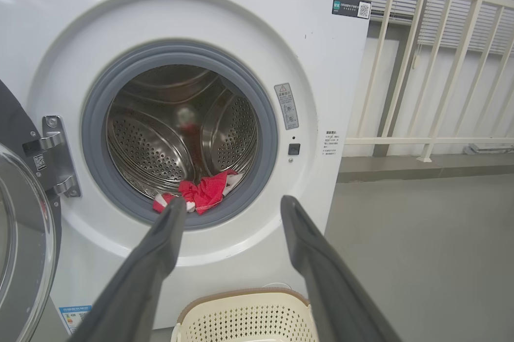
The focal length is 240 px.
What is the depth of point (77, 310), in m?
0.513
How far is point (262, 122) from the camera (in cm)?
43.3
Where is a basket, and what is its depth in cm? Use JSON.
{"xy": [257, 316], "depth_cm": 58.0}
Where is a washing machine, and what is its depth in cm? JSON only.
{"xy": [174, 88], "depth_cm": 71.8}
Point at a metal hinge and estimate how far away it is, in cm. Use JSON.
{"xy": [51, 143], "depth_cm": 35.7}
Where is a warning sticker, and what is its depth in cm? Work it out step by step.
Pixel: (283, 88)
Edges: (281, 84), (293, 127)
Size in pixels = sqrt((293 - 281)^2 + (127 - 84)^2) = 45 px
Physical size ≈ 8.1 cm
Distance = focal length * physical size / size in pixels = 240 * 8.1 / 45 = 43.2 cm
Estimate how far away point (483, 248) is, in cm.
93.3
